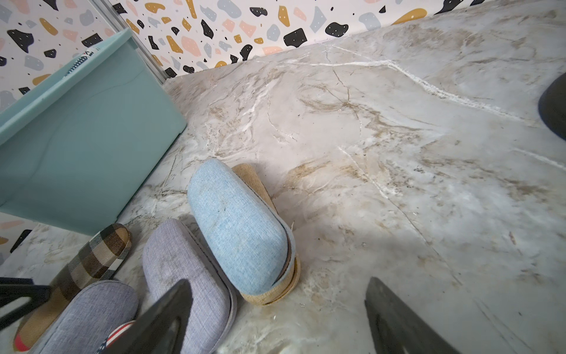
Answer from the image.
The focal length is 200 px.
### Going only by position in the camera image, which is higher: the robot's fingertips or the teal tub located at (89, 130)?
the teal tub located at (89, 130)

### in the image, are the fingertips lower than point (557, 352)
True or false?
false

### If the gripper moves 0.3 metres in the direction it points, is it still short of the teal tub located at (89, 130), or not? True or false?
false

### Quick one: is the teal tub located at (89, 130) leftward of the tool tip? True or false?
true

